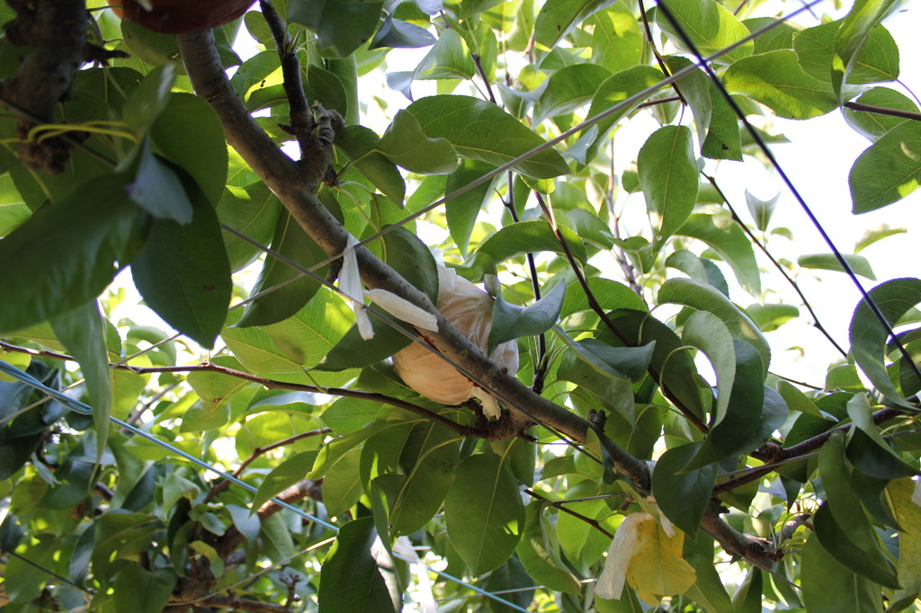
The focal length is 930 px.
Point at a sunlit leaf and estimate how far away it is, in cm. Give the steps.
Position in the image: (486, 135)
Endpoints: (414, 103), (568, 169)
Size in the image = √((568 − 414)² + (169 − 103)²) = 168 px
True size ≈ 12.6 cm
Depth = focal length × true size ÷ size in the image = 930 × 12.6 ÷ 168 = 69.8 cm
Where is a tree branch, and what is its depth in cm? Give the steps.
Position in the image: (371, 266)
Endpoints: (183, 54), (730, 542)
Size in the image = √((730 − 183)² + (542 − 54)²) = 733 px
True size ≈ 49.0 cm
Depth = focal length × true size ÷ size in the image = 930 × 49.0 ÷ 733 = 62.2 cm
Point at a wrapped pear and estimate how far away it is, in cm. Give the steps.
Position in the image: (472, 327)
Endpoints: (442, 403), (470, 282)
Size in the image = √((470 − 442)² + (403 − 282)²) = 124 px
True size ≈ 9.8 cm
Depth = focal length × true size ÷ size in the image = 930 × 9.8 ÷ 124 = 73.5 cm
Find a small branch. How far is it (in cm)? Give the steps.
Position in the image: (608, 320)
Endpoints: (534, 193), (700, 430)
Size in the image = √((700 − 534)² + (430 − 193)²) = 289 px
True size ≈ 23.8 cm
Depth = focal length × true size ÷ size in the image = 930 × 23.8 ÷ 289 = 76.6 cm
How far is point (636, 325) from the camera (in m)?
0.771
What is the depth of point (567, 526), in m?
0.975
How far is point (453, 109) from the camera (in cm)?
70.7
